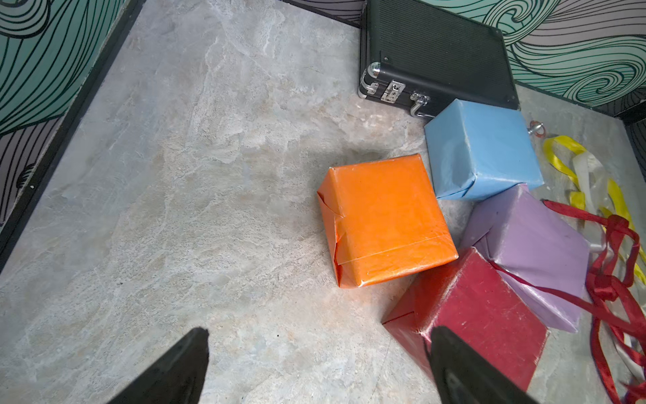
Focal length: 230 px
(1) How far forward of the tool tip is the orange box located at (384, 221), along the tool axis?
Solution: 164 millimeters
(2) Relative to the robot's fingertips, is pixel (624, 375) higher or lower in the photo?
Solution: lower
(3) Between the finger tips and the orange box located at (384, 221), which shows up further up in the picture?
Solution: the orange box located at (384, 221)
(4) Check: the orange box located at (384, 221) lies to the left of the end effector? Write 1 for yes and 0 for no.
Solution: 0
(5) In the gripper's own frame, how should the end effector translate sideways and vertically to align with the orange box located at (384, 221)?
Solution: right by 76 millimeters, down by 44 millimeters
